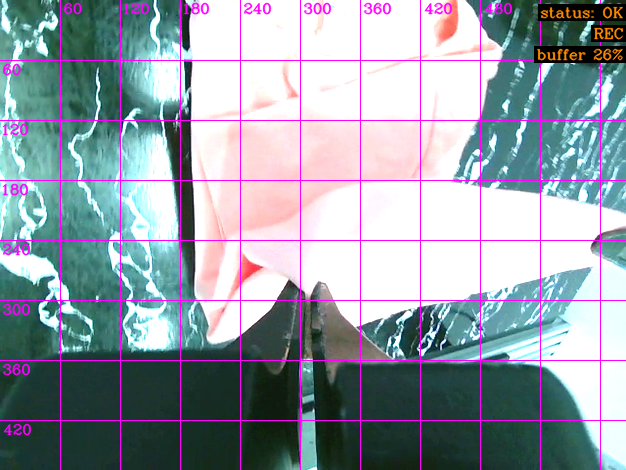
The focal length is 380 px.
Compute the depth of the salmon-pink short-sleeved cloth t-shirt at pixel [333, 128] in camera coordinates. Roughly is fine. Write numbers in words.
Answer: two hundred sixty-three millimetres
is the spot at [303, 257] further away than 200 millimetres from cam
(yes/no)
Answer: no
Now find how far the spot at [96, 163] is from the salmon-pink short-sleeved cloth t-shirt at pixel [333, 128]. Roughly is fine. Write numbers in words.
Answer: one hundred forty-eight millimetres
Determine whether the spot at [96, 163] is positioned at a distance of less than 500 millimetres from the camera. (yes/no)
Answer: yes
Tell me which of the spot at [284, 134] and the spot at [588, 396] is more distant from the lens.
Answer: the spot at [588, 396]
